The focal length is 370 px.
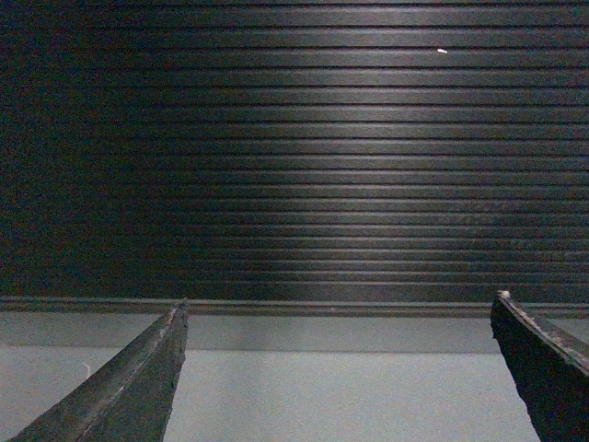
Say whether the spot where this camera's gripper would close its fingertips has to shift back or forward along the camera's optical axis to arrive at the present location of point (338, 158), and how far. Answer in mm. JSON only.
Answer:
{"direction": "forward", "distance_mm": 405}

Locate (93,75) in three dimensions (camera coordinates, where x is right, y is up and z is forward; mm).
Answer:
(-261, 192, 459)

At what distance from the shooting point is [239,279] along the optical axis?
1.944ft

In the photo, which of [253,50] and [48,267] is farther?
[48,267]

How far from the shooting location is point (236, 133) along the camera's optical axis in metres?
0.490

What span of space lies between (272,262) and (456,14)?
1.339 feet

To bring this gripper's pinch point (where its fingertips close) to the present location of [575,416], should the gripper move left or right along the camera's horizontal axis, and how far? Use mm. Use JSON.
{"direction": "right", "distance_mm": 44}

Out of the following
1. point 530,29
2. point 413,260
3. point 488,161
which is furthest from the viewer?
point 413,260

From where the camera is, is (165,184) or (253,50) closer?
(253,50)

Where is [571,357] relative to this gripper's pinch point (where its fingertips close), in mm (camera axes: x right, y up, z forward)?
(46, -3, -27)

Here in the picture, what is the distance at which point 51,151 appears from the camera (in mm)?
502

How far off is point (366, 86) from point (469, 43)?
0.427ft

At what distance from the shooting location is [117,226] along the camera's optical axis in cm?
55.2

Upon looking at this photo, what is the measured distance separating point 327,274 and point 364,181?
16.2 centimetres

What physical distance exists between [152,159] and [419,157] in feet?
1.205

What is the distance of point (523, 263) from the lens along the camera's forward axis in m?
0.574

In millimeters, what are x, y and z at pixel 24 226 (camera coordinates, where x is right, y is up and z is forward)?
(-419, 2, 554)

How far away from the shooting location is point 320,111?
1.565 feet

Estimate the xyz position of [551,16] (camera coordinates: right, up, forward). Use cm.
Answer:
(28.8, 24.5, 42.3)

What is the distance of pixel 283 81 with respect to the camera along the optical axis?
0.461 m

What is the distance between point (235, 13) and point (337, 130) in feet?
0.607

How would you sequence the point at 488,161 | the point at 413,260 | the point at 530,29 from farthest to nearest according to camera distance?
the point at 413,260, the point at 488,161, the point at 530,29

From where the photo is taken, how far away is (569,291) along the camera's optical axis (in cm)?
58.8

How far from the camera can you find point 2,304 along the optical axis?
0.609 meters

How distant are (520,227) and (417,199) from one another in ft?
0.539

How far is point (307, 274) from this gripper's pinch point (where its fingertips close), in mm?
489
